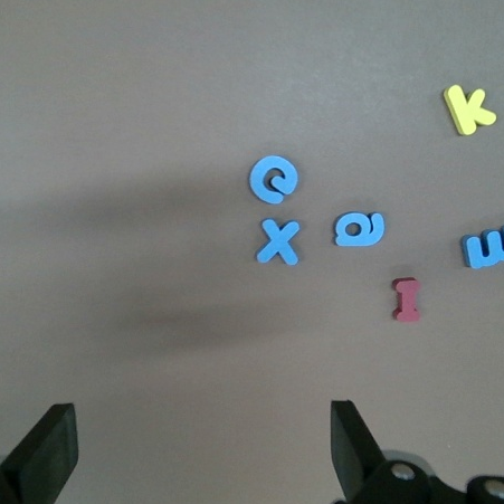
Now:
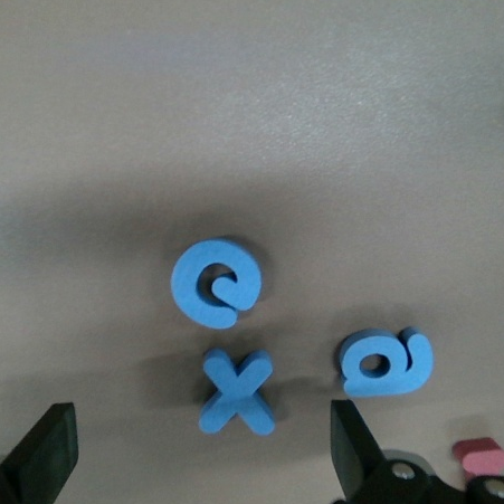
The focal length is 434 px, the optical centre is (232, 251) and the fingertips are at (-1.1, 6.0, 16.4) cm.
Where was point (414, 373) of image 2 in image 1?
[373, 235]
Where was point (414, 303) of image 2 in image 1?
[376, 197]
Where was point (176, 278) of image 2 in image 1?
[252, 176]
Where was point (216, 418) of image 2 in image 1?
[266, 254]
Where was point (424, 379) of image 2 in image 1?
[378, 238]
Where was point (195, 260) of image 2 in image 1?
[263, 166]
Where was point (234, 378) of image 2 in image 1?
[278, 231]
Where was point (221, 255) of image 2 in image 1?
[278, 164]
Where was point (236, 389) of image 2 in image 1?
[279, 237]
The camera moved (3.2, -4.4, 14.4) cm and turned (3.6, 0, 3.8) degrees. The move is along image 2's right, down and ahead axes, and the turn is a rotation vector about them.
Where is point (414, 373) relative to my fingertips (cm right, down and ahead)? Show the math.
Same point in image 1: (373, 235)
Lens distortion: small
With the camera's turn undone = (373, 235) rotated by (-3.6, 0, -3.8) degrees = (372, 253)
Shift in y = 253 - 373 = -120 px
Pixels from centre = 253 - 251 = 2 px
Depth = (focal length * move down - pixels from centre * move ahead) / shift = (434 * (-4.4) - 2 * 14.4) / (-120) = (-1909.6 - 28.8) / (-120) = -1938.4 / (-120) = 16.2 cm
Right of the camera = (x - centre x) * depth / focal length = (414 - 232) * 16.2 / 434 = 6.8 cm
Down from the camera = (y - centre y) * depth / focal length = (373 - 251) * 16.2 / 434 = 4.6 cm
From the fingertips = (right, down, depth) - fingertips = (6.8, 4.6, 16.2) - (-1.1, 6.0, 16.4) = (7.9, -1.4, -0.2) cm
Would closing now pinch that exact spot? no
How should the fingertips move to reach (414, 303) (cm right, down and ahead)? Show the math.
Same point in image 1: (376, 197)
Lens distortion: small
With the camera's turn undone = (376, 197) rotated by (-3.6, 0, -3.8) degrees = (372, 215)
Shift in y = 215 - 303 = -88 px
Pixels from centre = 215 - 251 = -36 px
Depth = (focal length * move down - pixels from centre * move ahead) / shift = (434 * (-4.4) - (-36) * 14.4) / (-88) = (-1909.6 - (-518.4)) / (-88) = -1391.2 / (-88) = 15.8 cm
Right of the camera = (x - centre x) * depth / focal length = (414 - 232) * 15.8 / 434 = 6.6 cm
Down from the camera = (y - centre y) * depth / focal length = (303 - 251) * 15.8 / 434 = 1.9 cm
From the fingertips = (right, down, depth) - fingertips = (6.6, 1.9, 15.8) - (-1.1, 6.0, 16.4) = (7.7, -4.1, -0.6) cm
Would closing now pinch that exact spot? no
